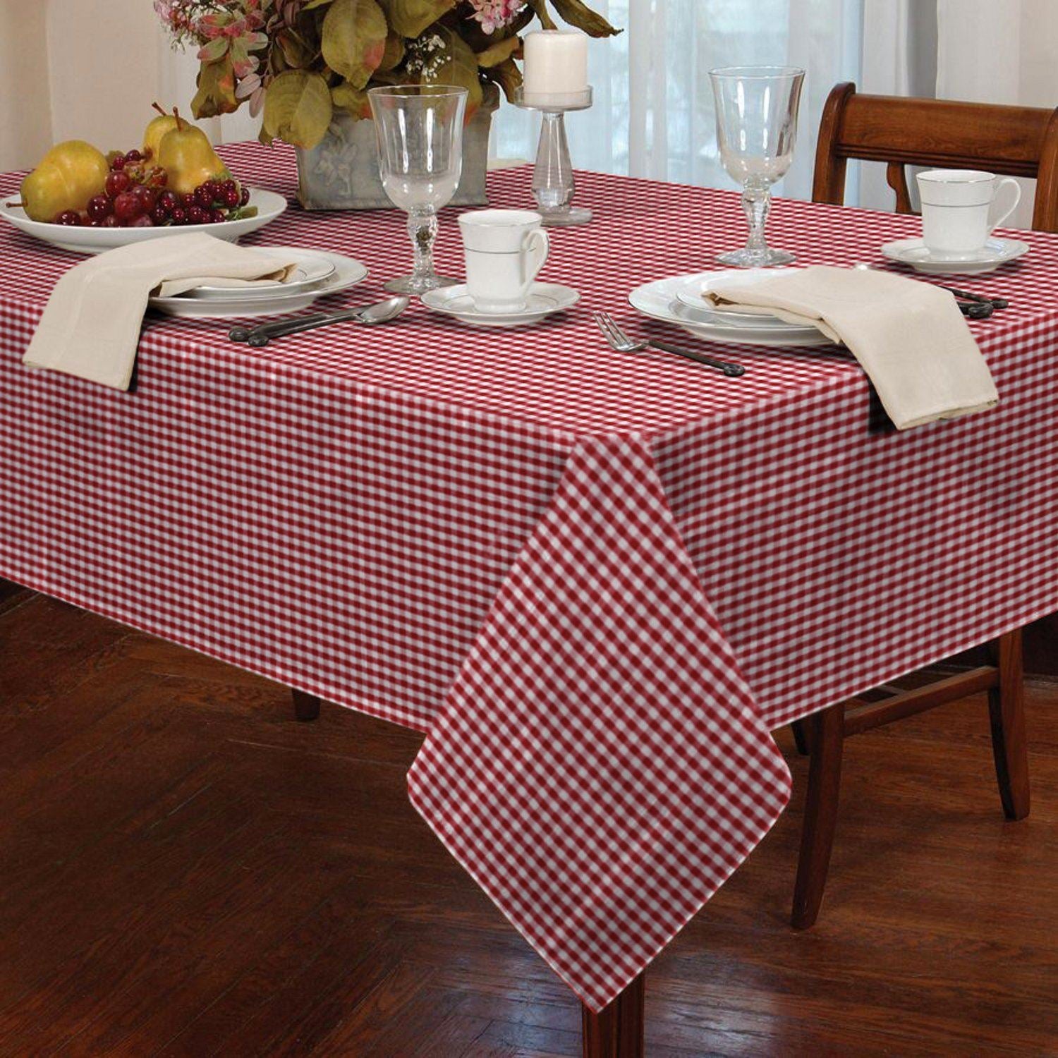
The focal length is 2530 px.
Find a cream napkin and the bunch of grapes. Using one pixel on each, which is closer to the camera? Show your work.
Cream napkin: pixel (880, 334), depth ~ 226.6 cm
Bunch of grapes: pixel (156, 199), depth ~ 275.3 cm
Compare the depths: 226.6 < 275.3
Answer: cream napkin
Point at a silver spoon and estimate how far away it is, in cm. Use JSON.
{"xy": [344, 317], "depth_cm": 244.7}
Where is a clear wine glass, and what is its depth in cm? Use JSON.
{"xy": [420, 165], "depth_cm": 248.9}
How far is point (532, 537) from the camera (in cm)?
211.9
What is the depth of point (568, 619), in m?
2.104
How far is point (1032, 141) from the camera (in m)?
3.098
